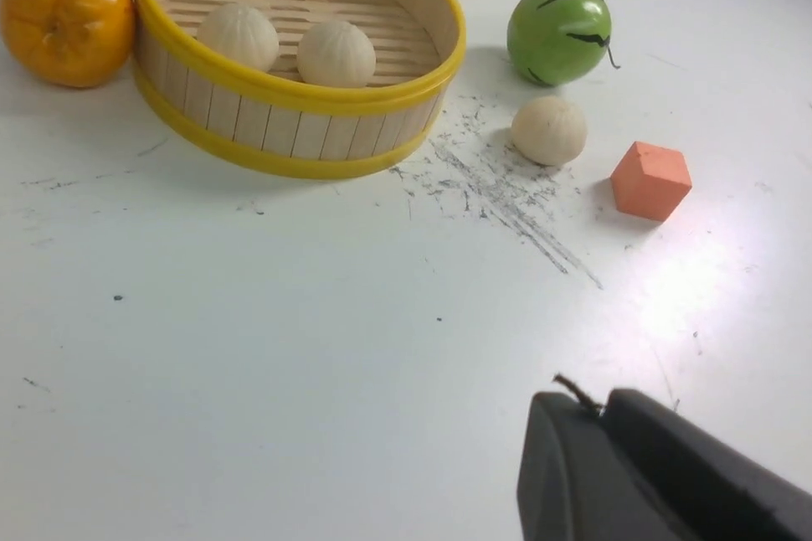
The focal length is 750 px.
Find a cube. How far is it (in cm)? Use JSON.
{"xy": [650, 176], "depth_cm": 49.6}
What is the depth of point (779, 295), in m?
0.499
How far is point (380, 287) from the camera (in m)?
0.434
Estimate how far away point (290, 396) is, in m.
0.377
